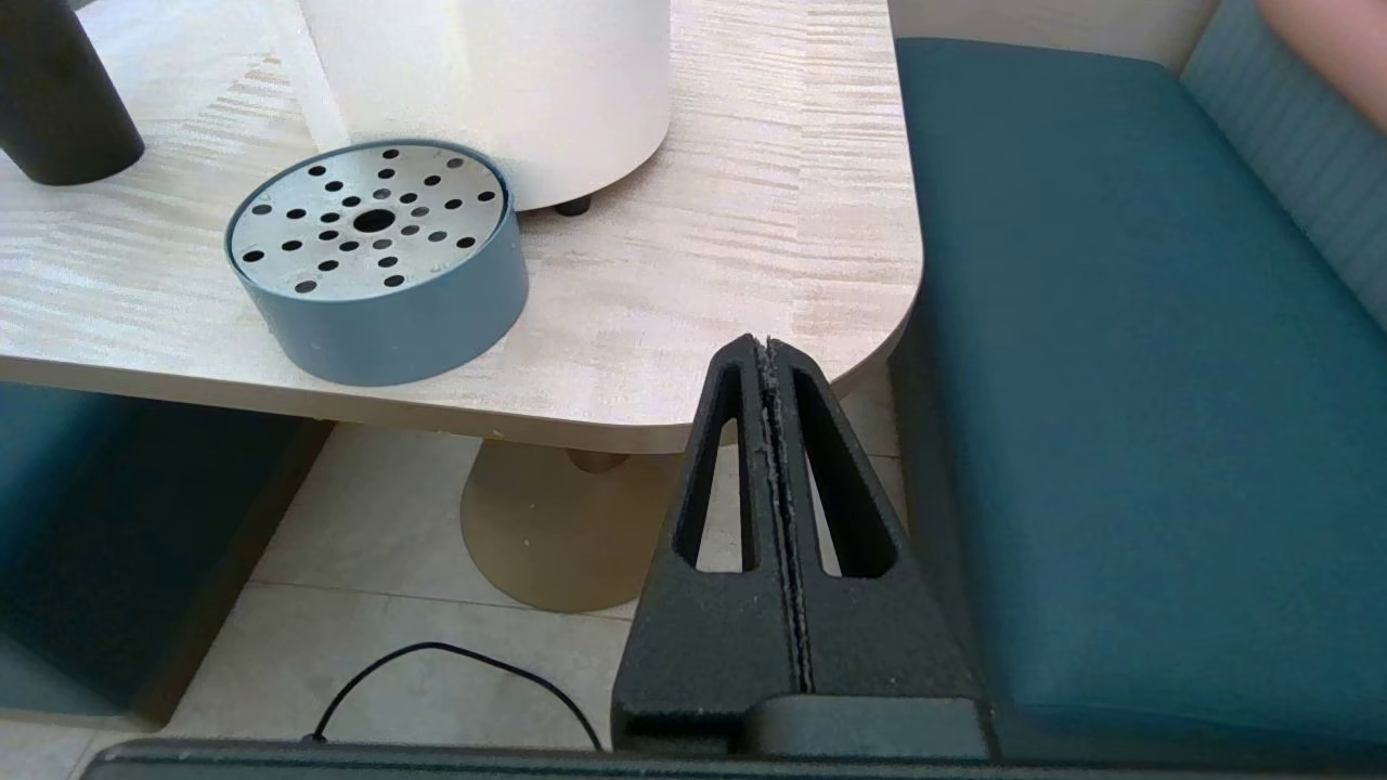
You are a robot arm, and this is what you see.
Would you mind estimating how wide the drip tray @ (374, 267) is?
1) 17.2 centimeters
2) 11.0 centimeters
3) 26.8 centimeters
2) 11.0 centimeters
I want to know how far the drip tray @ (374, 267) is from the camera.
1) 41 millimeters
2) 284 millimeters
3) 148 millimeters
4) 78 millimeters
2) 284 millimeters
